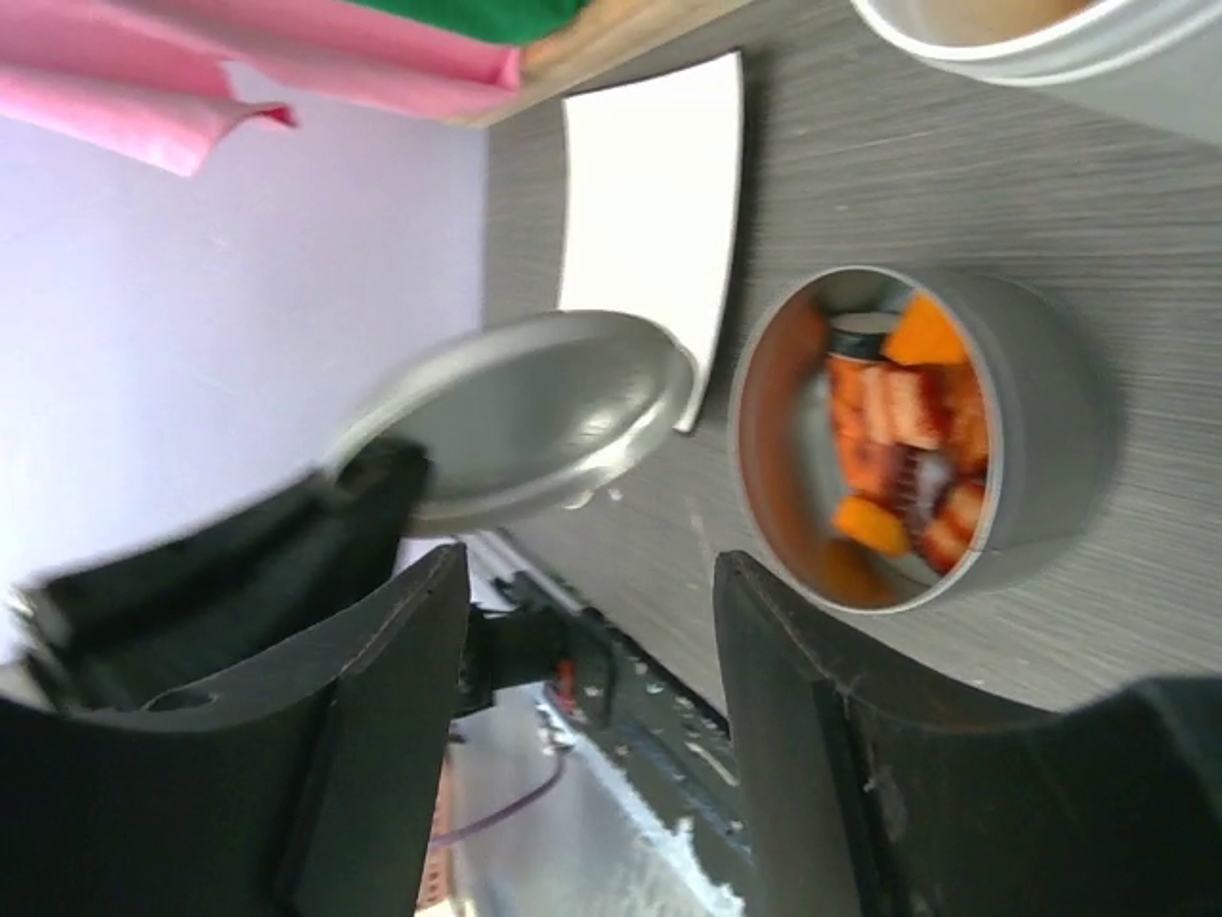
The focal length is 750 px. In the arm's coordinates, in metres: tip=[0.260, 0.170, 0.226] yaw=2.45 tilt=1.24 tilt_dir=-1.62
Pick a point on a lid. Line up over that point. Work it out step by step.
Lid: pixel (531, 411)
Where the gripper would land: (1138, 512)
Gap right in the picture ≈ -0.129 m
Gap up in the picture ≈ 0.037 m
Picture right, in the arm's axes = (cos(yaw), sin(yaw)) = (cos(2.45), sin(2.45)) = (-0.770, 0.638)
Picture up, in the arm's axes = (-sin(yaw), cos(yaw)) = (-0.638, -0.770)
Move = gap right · picture right + gap up · picture up = -0.129 · (-0.770, 0.638) + 0.037 · (-0.638, -0.770) = (0.076, -0.111) m
New position = tip + move = (0.260, 0.170) + (0.076, -0.111) = (0.336, 0.059) m
Length of the move = √(0.076² + (-0.111)²) = 0.135 m
Lined up already (within 0.02 m)? 0.135 ≥ 0.02, so no
